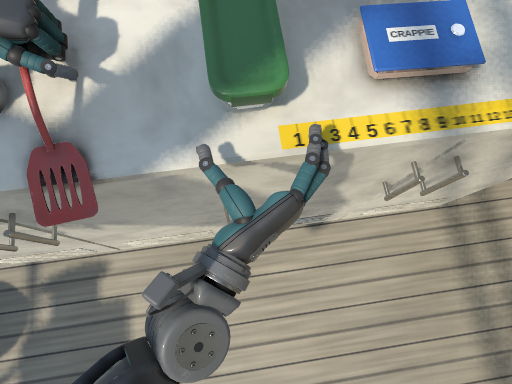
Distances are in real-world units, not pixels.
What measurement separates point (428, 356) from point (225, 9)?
1.329 meters

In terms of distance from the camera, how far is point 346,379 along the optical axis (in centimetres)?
118.1

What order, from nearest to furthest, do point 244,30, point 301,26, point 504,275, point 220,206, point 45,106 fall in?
1. point 244,30
2. point 45,106
3. point 301,26
4. point 220,206
5. point 504,275

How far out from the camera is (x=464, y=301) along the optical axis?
1.265 meters

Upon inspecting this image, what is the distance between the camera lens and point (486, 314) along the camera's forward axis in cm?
125.6

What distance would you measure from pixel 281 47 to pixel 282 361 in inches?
43.77

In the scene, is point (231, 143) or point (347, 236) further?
point (347, 236)

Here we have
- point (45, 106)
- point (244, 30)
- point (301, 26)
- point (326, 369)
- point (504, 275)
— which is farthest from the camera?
point (504, 275)

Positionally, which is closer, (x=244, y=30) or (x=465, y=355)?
(x=244, y=30)

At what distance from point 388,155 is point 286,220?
296mm

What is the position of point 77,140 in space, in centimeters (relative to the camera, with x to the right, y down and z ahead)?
(-23.4, -6.7, 43.3)

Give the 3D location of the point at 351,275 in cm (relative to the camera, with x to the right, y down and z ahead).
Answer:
(36.8, 32.1, 127.4)

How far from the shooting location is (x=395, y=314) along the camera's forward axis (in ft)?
4.080

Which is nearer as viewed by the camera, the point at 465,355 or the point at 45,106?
the point at 45,106

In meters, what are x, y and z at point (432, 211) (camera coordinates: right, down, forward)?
(0.721, 0.080, 1.352)

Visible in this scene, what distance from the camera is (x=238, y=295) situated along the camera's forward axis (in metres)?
1.240

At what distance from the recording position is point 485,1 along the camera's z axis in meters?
0.517

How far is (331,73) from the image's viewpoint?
18.63 inches

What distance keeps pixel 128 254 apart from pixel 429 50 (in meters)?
1.171

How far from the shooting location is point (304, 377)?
1177mm

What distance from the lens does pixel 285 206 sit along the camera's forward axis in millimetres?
339

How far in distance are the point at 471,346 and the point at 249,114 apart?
1305 mm

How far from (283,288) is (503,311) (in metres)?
0.843
